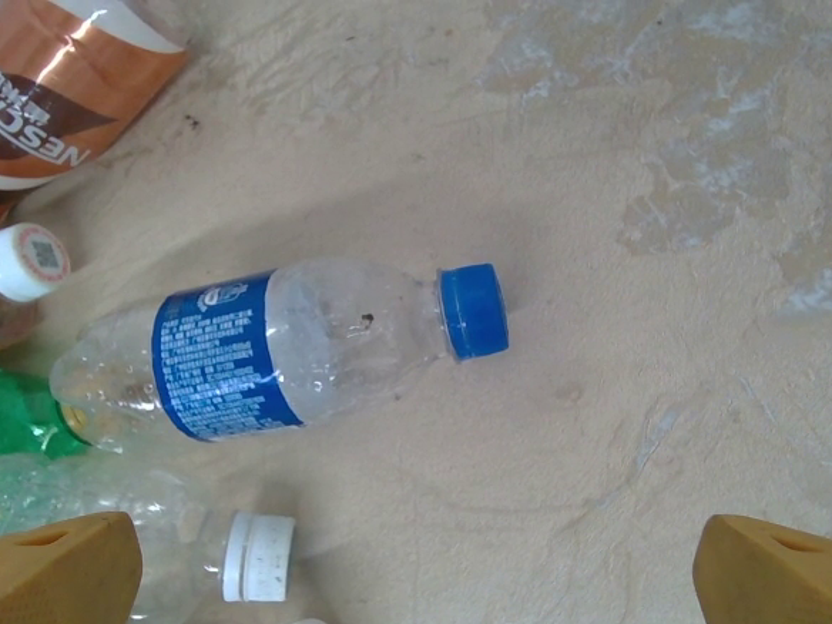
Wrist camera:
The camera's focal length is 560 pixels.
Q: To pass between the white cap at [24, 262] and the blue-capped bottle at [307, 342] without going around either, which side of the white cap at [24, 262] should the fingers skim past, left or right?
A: Right.
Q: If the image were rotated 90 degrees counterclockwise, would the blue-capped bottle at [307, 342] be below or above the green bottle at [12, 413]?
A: Above.
